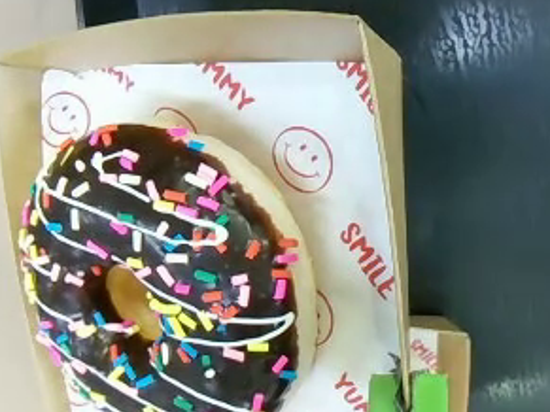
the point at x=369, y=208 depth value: 16 centimeters
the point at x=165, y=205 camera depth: 16 centimeters
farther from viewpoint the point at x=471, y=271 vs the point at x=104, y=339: The point at x=471, y=271
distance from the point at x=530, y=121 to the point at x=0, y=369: 33 centimeters
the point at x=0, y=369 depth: 39 centimeters
